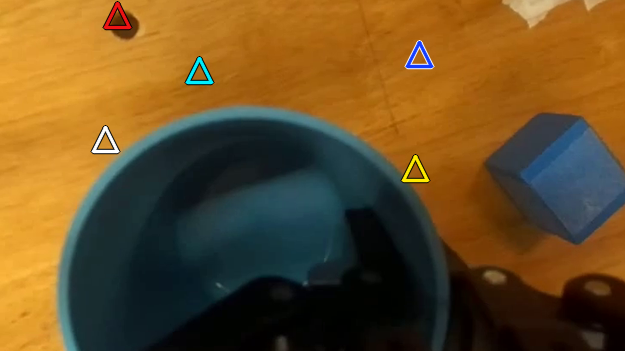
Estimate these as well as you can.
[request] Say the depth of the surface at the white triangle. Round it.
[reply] Approximately 22 cm
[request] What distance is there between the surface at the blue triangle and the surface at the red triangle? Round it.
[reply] Approximately 11 cm
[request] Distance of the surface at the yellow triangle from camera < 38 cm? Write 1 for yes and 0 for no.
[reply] 1
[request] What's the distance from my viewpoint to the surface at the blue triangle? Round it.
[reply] Approximately 23 cm
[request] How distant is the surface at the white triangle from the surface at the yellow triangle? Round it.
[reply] Approximately 11 cm
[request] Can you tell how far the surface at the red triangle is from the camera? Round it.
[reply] Approximately 21 cm
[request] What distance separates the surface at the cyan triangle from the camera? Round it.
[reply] Approximately 22 cm
